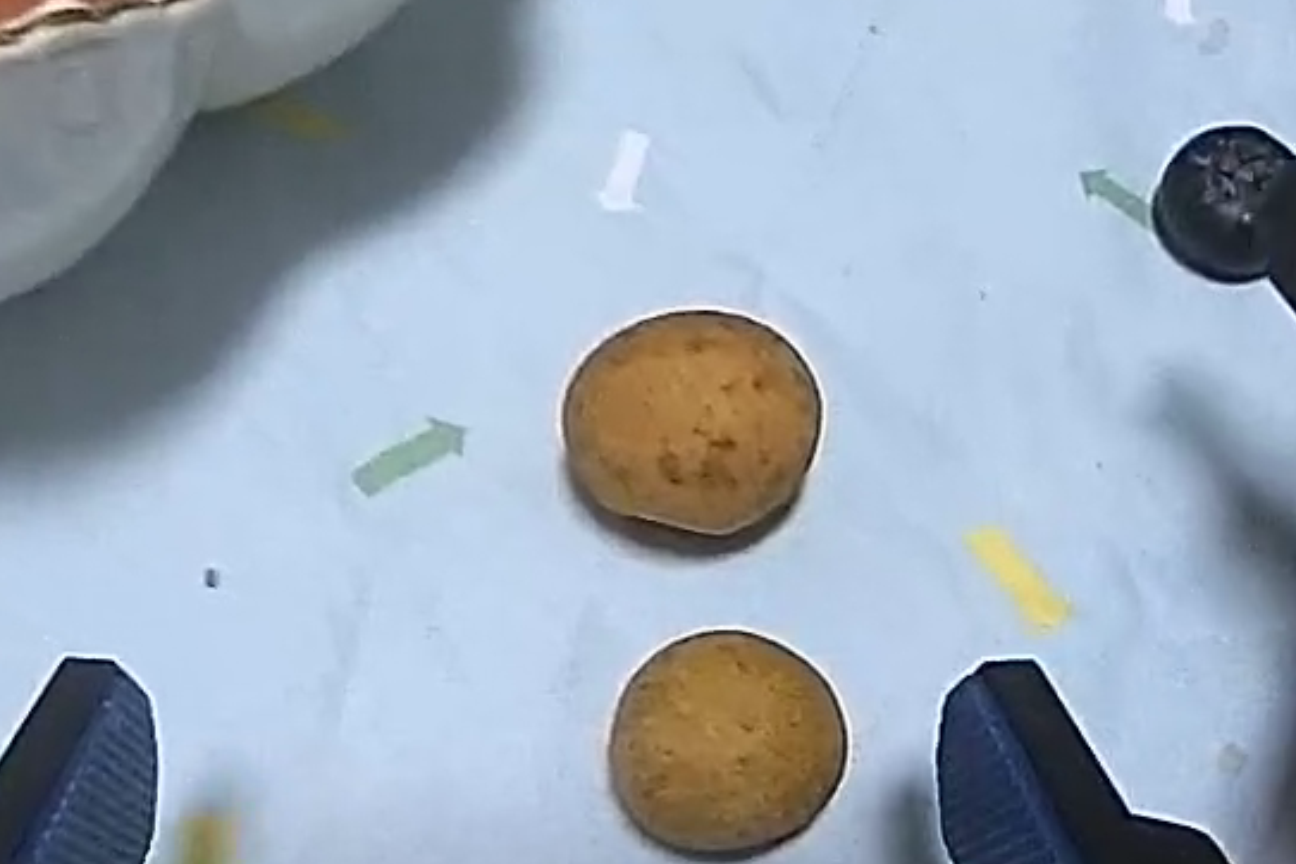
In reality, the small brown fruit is 2.4 cm wide.
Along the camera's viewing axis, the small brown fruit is 13.3 cm out.
